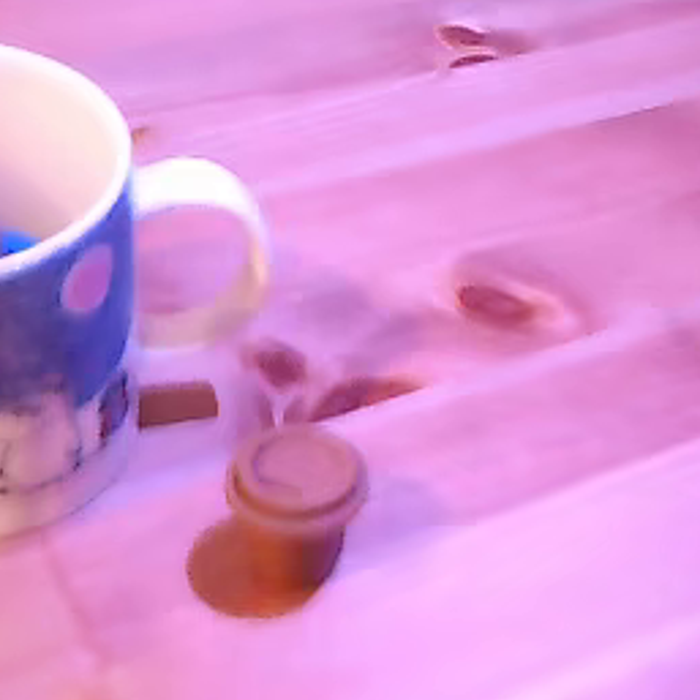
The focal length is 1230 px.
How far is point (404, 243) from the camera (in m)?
0.370
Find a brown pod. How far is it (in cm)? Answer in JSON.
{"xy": [298, 480], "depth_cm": 26.3}
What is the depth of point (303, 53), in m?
0.432
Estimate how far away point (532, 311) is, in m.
0.357
